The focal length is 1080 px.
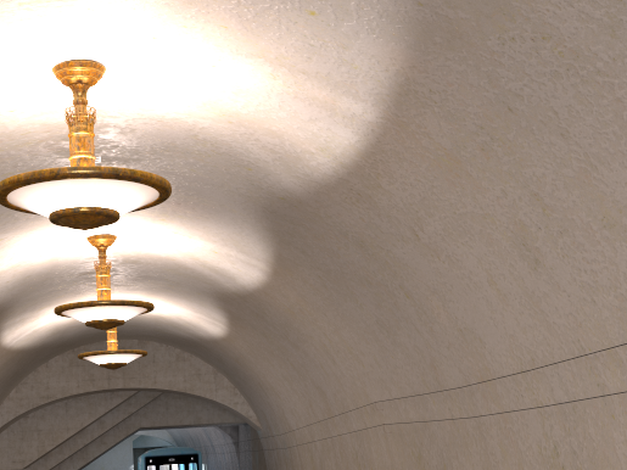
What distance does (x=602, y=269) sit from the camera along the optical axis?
538 cm

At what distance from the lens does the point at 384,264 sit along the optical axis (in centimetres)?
815

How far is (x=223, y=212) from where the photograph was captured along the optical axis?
9379 mm

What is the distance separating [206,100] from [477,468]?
359 cm

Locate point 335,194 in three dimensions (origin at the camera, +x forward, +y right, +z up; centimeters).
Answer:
(758, 15, 28)

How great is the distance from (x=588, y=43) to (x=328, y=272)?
211 inches

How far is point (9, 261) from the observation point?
1084cm

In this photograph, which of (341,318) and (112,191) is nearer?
(112,191)

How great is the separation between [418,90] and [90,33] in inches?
70.2

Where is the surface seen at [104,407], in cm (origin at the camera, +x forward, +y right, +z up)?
(2074, -409, -336)

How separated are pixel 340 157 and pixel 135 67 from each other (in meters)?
1.43

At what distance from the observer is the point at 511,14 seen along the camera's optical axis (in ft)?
14.6

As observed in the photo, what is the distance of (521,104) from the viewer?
4.97 meters

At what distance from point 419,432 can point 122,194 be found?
472cm

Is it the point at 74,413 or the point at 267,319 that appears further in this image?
the point at 74,413

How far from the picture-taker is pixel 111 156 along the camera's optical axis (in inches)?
319

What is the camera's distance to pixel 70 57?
6.11 metres

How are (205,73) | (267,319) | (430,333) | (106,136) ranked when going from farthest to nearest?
(267,319), (430,333), (106,136), (205,73)

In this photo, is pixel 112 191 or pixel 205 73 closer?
pixel 112 191

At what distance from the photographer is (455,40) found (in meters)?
4.87

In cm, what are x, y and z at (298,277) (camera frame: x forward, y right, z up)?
(1026, -14, -40)

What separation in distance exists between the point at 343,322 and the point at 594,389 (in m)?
4.51

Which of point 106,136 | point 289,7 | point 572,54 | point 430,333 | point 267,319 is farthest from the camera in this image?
point 267,319
